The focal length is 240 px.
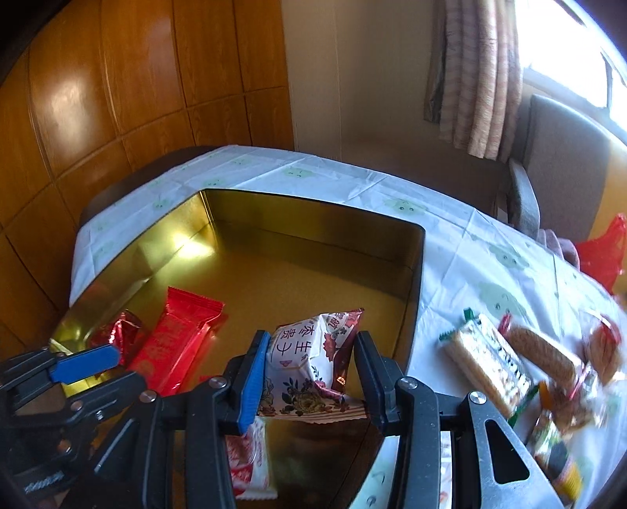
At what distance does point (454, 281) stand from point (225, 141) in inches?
57.68

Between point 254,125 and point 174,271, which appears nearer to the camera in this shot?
point 174,271

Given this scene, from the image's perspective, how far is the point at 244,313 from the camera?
0.206 m

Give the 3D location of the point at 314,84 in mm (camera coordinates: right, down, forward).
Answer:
(19, -1239, 1214)

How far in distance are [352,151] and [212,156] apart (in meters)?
1.056

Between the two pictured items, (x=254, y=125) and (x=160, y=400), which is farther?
(x=254, y=125)

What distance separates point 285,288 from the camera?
0.223 m

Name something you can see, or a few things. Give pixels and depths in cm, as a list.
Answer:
- white patterned tablecloth (451, 251): 25.0 cm
- gold rectangular metal tin (314, 219): 24.8 cm
- white-and-red wrapped snack (247, 458): 10.5 cm

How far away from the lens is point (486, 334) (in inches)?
6.12

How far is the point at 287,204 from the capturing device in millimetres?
250

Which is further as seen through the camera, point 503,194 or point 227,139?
point 227,139

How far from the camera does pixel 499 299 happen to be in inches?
7.81

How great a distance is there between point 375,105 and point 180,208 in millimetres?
1298

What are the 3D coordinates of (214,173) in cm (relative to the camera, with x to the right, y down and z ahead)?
(-21.9, -22.4, 47.4)

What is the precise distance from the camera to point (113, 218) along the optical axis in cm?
39.6

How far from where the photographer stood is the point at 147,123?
806 mm

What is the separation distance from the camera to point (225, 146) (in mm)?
657

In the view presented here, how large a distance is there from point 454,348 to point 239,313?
7.27 inches
